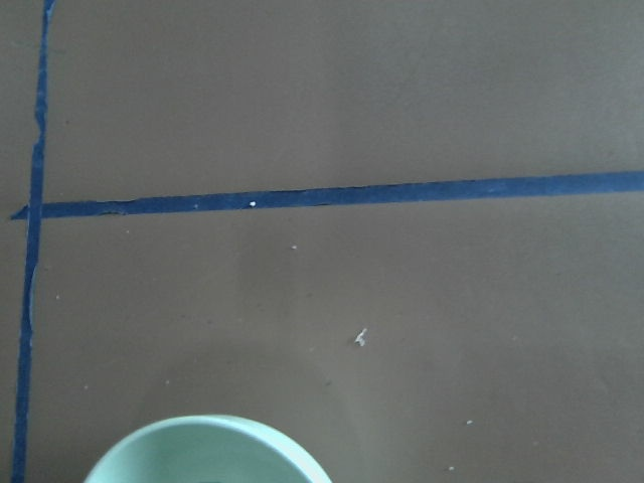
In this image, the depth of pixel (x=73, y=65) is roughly 30.4 cm.
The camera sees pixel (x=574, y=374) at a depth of 22.5 cm.
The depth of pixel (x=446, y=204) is 24.5 cm.
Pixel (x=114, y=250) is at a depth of 28.5 cm.
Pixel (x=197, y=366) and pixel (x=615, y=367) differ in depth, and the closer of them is pixel (x=615, y=367).
